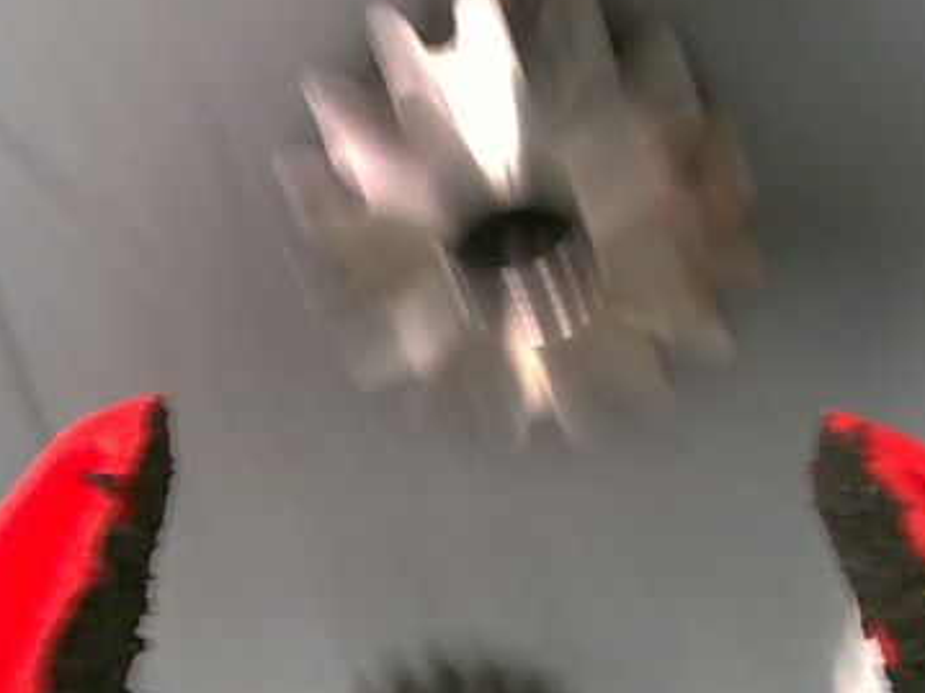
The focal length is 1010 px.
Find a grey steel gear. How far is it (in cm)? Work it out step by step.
Location: (452, 238)
Endpoints: (304, 283), (731, 136)
Size in pixels = √((731 - 304)² + (283 - 136)²) = 452 px
Real size ≈ 6.3 cm
Depth = focal length · real size / size in pixels = 1010 · 6.3 / 452 = 14.1 cm
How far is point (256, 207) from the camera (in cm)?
14.2
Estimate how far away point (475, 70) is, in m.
0.130
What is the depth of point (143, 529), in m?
0.082
